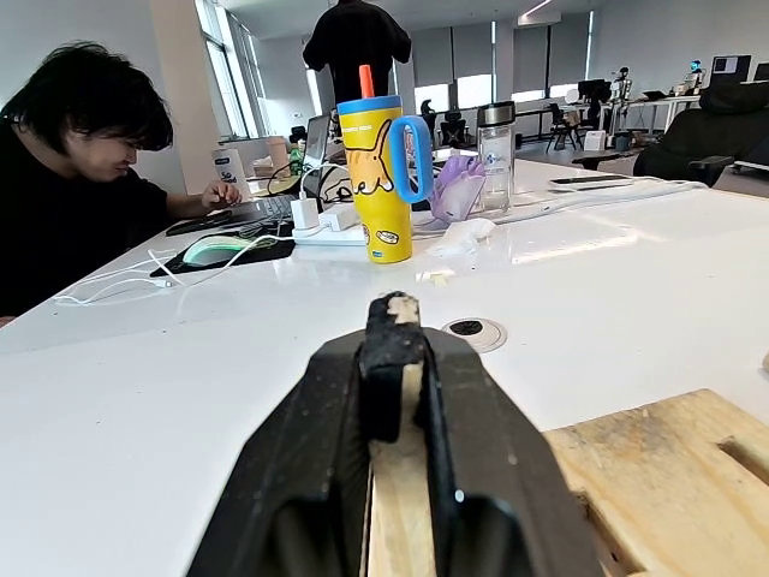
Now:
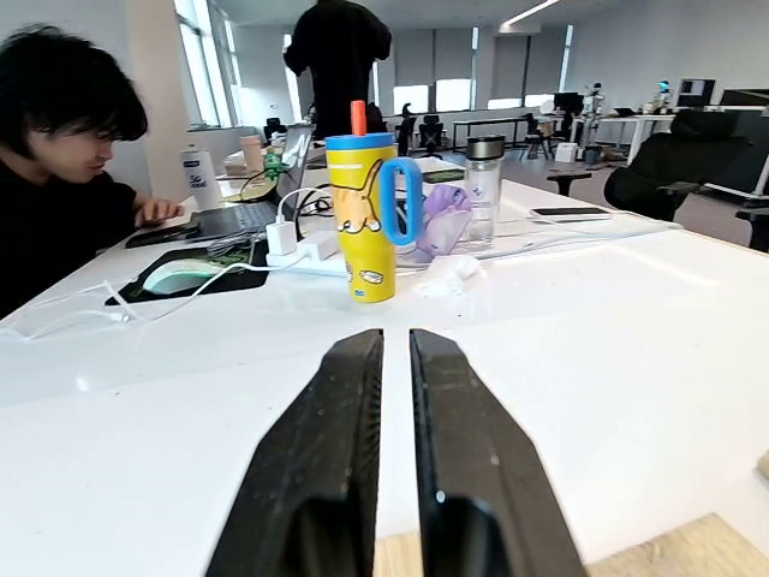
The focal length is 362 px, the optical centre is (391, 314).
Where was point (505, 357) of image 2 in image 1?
[515, 296]
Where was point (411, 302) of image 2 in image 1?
[427, 261]
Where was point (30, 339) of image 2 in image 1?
[86, 302]
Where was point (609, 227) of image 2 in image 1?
[629, 191]
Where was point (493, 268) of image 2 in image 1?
[509, 231]
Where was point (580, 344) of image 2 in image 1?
[590, 282]
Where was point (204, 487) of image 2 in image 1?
[240, 396]
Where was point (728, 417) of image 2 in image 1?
[734, 331]
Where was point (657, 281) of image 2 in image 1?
[673, 230]
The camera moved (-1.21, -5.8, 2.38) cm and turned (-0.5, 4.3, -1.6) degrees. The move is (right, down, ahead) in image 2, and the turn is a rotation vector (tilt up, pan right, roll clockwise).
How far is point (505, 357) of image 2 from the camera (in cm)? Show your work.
In image 1: (515, 296)
Lens distortion: small
With the camera's turn undone = (515, 296) rotated by (0.5, -4.3, 1.6) degrees = (486, 296)
Parallax in y = 296 - 357 = -61 px
Pixels from centre = 296 - 314 = -18 px
Depth = (focal length * move down - pixels from centre * move ahead) / parallax = (362 * (-5.8) - (-18) * 2.38) / (-61) = (-2099.6 - (-42.84)) / (-61) = -2056.76 / (-61) = 33.7 cm
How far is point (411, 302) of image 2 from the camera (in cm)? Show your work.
In image 1: (427, 261)
Lens distortion: small
With the camera's turn undone = (427, 261) rotated by (0.5, -4.3, 1.6) degrees = (401, 259)
Parallax in y = 259 - 302 = -43 px
Pixels from centre = 259 - 314 = -55 px
Depth = (focal length * move down - pixels from centre * move ahead) / parallax = (362 * (-5.8) - (-55) * 2.38) / (-43) = (-2099.6 - (-130.9)) / (-43) = -1968.7 / (-43) = 45.8 cm
